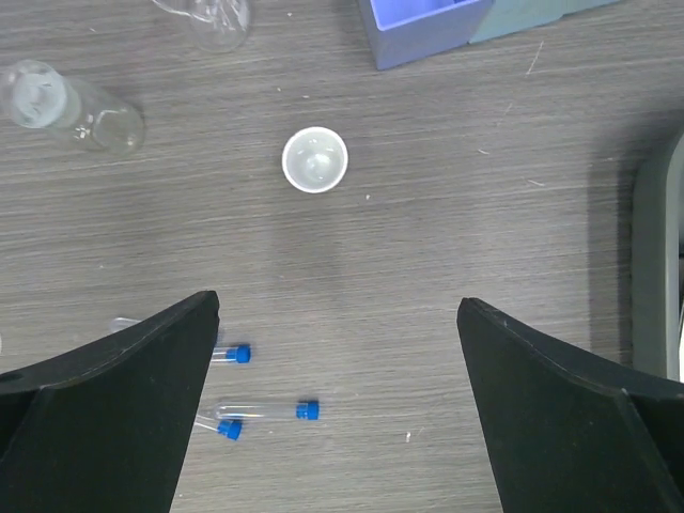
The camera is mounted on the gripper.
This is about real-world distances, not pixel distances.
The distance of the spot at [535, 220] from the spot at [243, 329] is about 25 centimetres.
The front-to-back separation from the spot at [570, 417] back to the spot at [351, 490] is 26 centimetres.
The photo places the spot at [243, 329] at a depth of 33 centimetres.
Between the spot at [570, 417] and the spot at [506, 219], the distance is 27 centimetres.
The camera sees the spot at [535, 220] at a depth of 32 centimetres.
